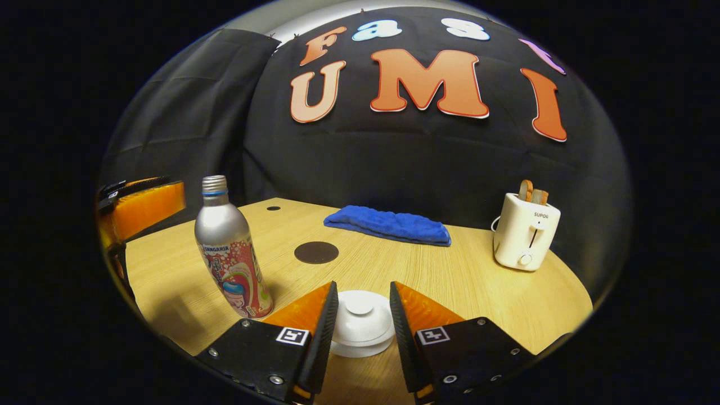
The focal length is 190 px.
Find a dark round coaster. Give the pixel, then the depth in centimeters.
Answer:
(316,253), 35.6 centimeters

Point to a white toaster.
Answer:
(525,236)

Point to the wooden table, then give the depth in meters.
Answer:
[478, 287], 0.236 meters

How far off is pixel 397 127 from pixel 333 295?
53.0cm

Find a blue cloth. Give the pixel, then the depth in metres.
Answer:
[387, 225], 0.467 metres

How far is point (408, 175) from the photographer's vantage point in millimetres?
531

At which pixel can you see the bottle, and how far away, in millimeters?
[227,253], 128 millimeters

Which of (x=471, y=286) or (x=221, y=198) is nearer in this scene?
(x=221, y=198)

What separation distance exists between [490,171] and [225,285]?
2.030 feet

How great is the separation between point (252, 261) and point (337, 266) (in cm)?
18.8

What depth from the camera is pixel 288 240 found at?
40.2cm

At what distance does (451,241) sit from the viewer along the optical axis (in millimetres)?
428

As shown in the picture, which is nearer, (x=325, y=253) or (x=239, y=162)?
(x=325, y=253)

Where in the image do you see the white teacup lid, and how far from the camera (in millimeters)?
(360,324), 124 millimeters

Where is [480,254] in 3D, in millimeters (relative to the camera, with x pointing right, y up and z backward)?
(289, -130, -352)

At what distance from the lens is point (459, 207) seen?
1.616ft

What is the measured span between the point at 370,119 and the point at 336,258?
0.483 metres

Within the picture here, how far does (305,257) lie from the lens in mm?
335

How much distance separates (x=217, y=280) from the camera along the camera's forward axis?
5.07 inches

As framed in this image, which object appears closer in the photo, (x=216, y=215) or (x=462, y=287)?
(x=216, y=215)

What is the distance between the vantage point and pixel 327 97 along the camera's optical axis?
0.560m

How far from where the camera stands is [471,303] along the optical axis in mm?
203

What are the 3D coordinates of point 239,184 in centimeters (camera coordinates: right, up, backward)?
(-63.0, 13.5, -76.4)
